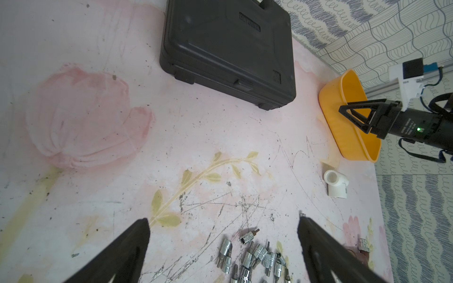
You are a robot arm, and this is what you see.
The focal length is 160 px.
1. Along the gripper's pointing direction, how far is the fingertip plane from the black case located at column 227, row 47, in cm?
About 17.9 centimeters.
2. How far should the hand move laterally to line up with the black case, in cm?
Right by 0.5 centimeters.
